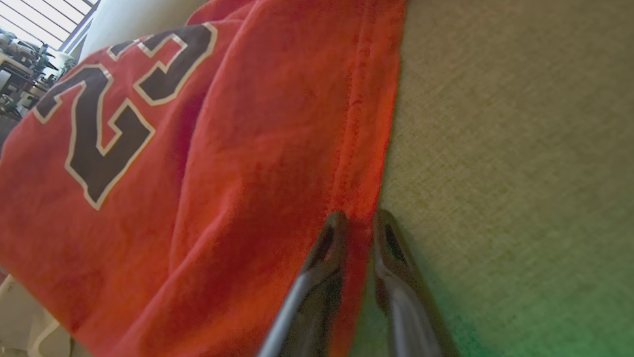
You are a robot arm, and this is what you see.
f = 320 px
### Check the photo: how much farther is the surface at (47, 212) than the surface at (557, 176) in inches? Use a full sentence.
The additional distance from the camera to the surface at (47, 212), beyond the surface at (557, 176), is 2.8 inches.

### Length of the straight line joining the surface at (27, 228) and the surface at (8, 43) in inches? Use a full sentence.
The estimated distance from the surface at (8, 43) to the surface at (27, 228) is 115.6 inches.

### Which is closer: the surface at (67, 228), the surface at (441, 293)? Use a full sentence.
Depth-wise, of the surface at (67, 228) and the surface at (441, 293), the nearer is the surface at (441, 293).

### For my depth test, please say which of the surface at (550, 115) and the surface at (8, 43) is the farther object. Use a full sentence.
Between the surface at (550, 115) and the surface at (8, 43), the greater distance from the camera belongs to the surface at (8, 43).

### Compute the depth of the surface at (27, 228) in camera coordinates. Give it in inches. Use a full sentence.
The image puts the surface at (27, 228) at a depth of 5.7 inches.

